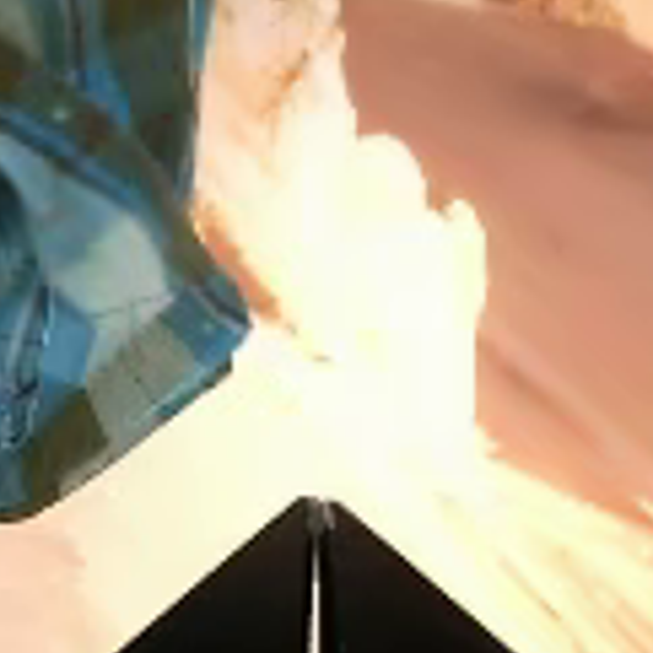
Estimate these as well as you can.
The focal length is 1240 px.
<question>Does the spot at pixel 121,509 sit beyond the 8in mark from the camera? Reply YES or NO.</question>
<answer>YES</answer>
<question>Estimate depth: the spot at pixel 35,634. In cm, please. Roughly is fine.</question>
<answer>roughly 49cm</answer>
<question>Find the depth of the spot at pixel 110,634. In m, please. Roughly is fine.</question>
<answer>roughly 0.48m</answer>
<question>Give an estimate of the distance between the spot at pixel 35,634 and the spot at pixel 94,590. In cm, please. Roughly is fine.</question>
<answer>roughly 3cm</answer>
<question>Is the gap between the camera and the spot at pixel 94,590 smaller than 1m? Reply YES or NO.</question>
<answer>YES</answer>
